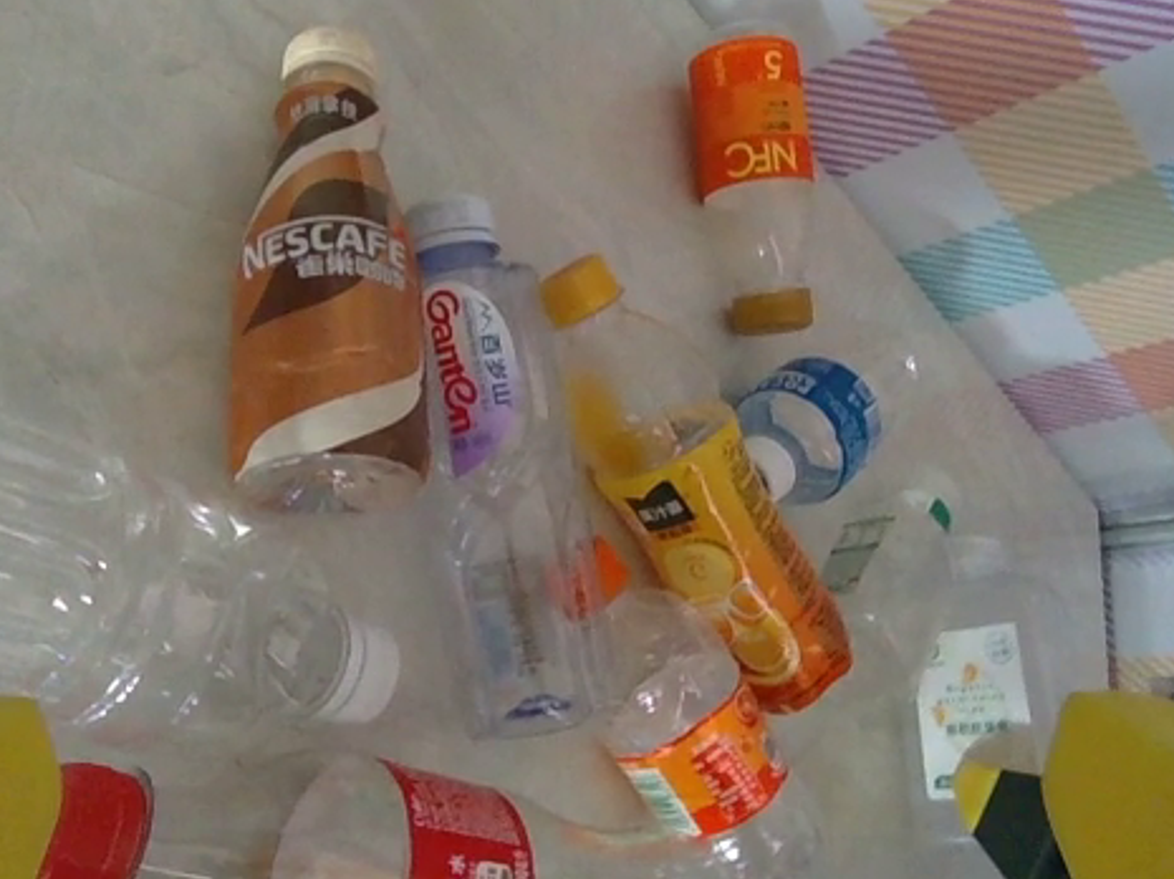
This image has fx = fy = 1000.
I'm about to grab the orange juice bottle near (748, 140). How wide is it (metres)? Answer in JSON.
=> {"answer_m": 0.060}
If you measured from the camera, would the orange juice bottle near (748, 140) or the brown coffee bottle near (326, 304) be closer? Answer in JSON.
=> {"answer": "brown coffee bottle"}
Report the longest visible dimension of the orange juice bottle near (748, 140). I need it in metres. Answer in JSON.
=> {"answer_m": 0.156}
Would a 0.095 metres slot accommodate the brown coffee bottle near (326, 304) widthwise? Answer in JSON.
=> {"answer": true}
